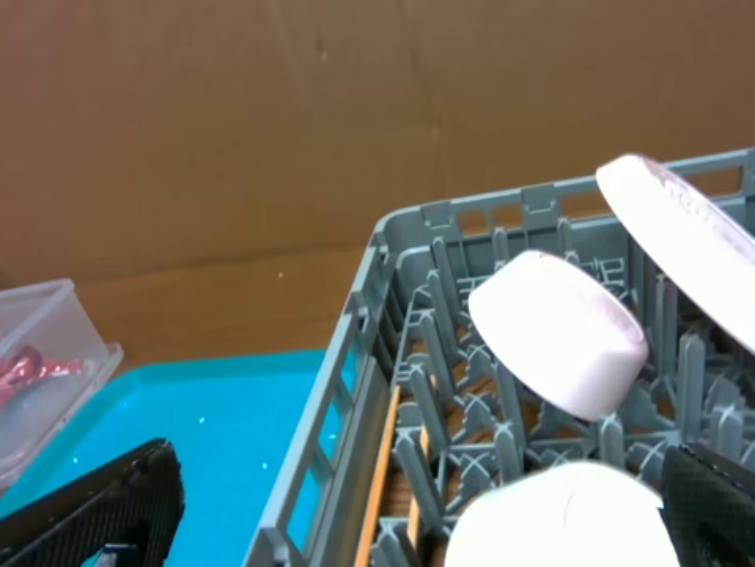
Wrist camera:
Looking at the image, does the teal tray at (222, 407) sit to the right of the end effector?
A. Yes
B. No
B
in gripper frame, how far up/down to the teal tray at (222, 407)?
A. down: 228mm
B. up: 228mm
A
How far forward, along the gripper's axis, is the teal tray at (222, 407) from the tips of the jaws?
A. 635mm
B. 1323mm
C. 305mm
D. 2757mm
C
